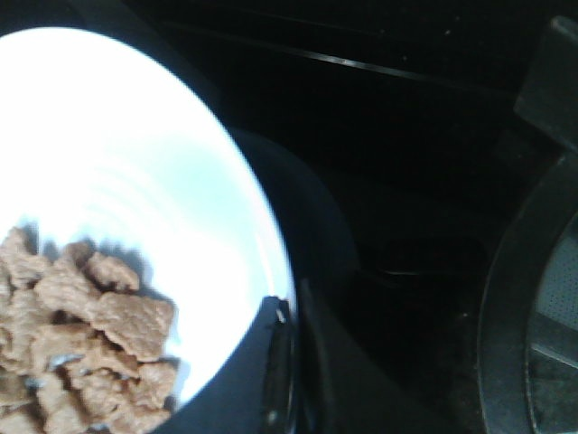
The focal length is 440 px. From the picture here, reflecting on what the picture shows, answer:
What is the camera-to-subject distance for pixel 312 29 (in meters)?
0.175

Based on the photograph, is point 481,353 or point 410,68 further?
point 410,68

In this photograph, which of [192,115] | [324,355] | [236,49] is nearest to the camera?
[324,355]

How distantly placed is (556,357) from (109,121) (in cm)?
14.6

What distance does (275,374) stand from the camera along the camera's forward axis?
0.079 metres

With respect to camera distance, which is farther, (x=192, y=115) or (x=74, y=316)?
(x=74, y=316)

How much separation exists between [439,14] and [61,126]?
135 millimetres

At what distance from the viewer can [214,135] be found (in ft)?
0.403

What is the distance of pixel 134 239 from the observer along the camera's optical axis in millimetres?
146

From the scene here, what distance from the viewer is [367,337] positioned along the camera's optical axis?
0.489 ft

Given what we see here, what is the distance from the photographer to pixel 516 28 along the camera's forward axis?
0.150m

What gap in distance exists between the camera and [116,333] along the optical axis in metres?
0.140

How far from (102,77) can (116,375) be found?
9.1 centimetres

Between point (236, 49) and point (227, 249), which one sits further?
point (236, 49)

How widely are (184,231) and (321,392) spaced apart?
76 millimetres

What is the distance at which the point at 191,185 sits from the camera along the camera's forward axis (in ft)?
0.433

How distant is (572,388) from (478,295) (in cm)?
3.3

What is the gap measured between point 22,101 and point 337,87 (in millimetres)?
109

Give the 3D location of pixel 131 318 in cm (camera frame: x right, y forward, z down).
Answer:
(-4.9, 14.1, 3.5)

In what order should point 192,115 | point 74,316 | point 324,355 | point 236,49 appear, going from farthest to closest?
point 236,49, point 74,316, point 192,115, point 324,355

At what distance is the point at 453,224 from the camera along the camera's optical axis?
0.148 meters

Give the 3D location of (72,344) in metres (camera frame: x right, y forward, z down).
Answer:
(-0.068, 0.143, 0.044)

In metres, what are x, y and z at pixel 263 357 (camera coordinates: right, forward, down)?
(-0.004, 0.083, 0.028)
